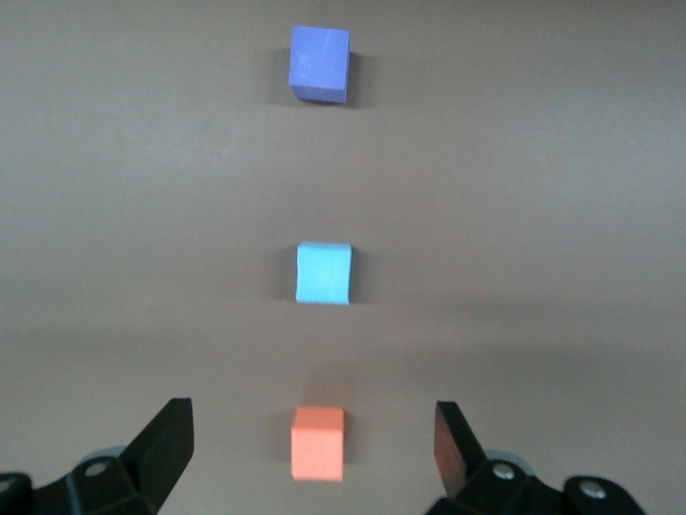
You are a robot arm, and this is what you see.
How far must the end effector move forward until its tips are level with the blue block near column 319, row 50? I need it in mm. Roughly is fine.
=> 300
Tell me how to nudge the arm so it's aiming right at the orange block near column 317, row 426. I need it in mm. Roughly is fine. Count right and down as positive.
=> (-20, 184)
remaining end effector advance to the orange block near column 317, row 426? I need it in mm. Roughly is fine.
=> 325
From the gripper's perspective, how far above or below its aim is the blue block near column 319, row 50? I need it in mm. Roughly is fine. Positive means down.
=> -245
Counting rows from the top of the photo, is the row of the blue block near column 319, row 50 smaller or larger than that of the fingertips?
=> smaller
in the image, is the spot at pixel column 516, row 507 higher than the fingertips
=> no
